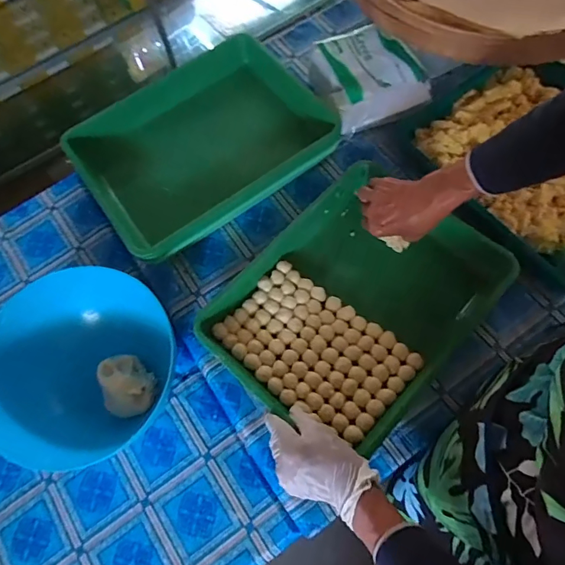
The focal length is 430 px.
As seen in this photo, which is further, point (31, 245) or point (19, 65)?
point (19, 65)

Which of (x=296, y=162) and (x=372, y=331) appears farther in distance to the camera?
(x=296, y=162)

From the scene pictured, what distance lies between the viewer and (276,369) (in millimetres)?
552

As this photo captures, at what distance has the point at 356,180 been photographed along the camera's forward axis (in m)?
0.625

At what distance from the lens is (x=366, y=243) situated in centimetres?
61.9

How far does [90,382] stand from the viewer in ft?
1.953

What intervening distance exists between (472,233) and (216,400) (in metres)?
0.413

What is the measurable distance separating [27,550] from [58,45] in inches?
48.77

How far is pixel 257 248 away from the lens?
2.088ft

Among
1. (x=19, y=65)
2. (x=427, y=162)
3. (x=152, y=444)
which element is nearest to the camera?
(x=152, y=444)

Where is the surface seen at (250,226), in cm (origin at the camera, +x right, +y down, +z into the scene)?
(-4.8, -8.5, 65.2)

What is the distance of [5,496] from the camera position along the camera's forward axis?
0.561 meters

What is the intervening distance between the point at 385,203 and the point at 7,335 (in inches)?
20.14

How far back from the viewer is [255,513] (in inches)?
20.99

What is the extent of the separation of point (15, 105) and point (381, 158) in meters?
1.111

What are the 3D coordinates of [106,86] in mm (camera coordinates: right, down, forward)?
(-546, -606, 1327)

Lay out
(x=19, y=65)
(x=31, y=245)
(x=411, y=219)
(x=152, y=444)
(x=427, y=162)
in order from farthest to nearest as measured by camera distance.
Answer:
(x=19, y=65)
(x=31, y=245)
(x=427, y=162)
(x=152, y=444)
(x=411, y=219)

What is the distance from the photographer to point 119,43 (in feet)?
4.153

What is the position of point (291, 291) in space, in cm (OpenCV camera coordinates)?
(1.3, 1.3, 58.6)

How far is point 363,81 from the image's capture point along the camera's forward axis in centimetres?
66.9

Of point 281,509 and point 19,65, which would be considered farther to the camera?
point 19,65

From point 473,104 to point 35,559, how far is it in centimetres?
86.3

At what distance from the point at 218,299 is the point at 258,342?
7.8 cm
